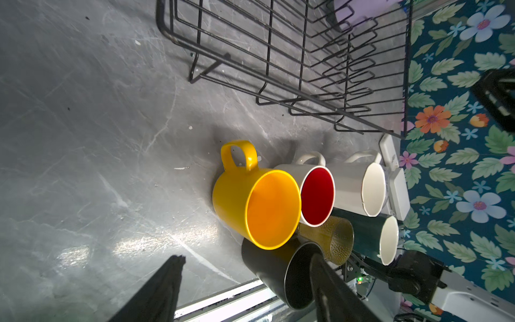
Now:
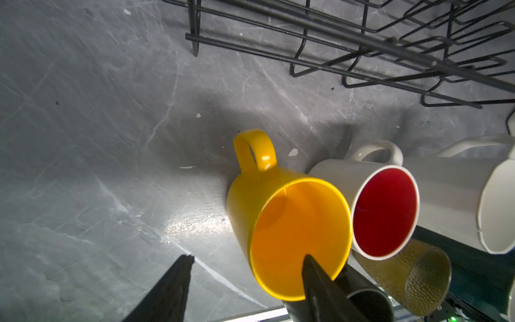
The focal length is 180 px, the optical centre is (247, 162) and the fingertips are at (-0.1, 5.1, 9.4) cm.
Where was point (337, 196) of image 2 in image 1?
[292, 182]
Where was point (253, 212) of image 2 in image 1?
[243, 196]
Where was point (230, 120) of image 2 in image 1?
[214, 133]
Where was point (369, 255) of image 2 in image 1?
[310, 223]
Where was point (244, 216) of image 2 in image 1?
[233, 201]
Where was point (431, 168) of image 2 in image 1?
[340, 168]
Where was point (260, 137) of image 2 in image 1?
[246, 144]
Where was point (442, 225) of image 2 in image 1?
[344, 202]
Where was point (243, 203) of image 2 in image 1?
[232, 191]
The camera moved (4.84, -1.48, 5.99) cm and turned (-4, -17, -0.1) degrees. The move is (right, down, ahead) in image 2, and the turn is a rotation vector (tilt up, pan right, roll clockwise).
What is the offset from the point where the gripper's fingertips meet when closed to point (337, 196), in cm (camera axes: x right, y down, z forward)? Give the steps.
Match in image 1: (292, 182)
Lens distortion: small
With the camera's turn undone = (292, 182) rotated by (4, 17, 0.1) degrees = (355, 171)
Parallax in y = 171 - 196 = -25 px
Pixels from centre = 171 - 162 = 9 px
Depth = (focal length × move down - pixels from centre × move ahead) / parallax = (180 × (-1.48) - 9 × 5.99) / (-25) = (-266.4 - 53.91) / (-25) = -320.31 / (-25) = 12.8 cm
Right of the camera ≈ 6.4 cm
Down from the camera ≈ 2.2 cm
Offset = (right, down, depth) - fingertips = (6.4, 2.2, 12.8) - (-0.1, 5.1, 9.4) = (6.5, -2.9, 3.4) cm
Would closing now pinch that exact spot? no
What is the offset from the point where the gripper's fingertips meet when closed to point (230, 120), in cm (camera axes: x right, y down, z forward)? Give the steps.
Match in image 1: (214, 133)
Lens distortion: small
With the camera's turn undone = (214, 133) rotated by (4, 17, 0.1) degrees = (268, 120)
Parallax in x = 268 - 230 = 38 px
Pixels from centre = 268 - 247 = 21 px
Depth = (focal length × move right - pixels from centre × move ahead) / parallax = (180 × 4.84 - 21 × 5.99) / 38 = (871.2 - 125.79) / 38 = 745.41 / 38 = 19.6 cm
Right of the camera ≈ -1.9 cm
Down from the camera ≈ -4.3 cm
Offset = (right, down, depth) - fingertips = (-1.9, -4.3, 19.6) - (-0.1, 5.1, 9.4) = (-1.8, -9.4, 10.2) cm
Would closing now pinch that exact spot? no
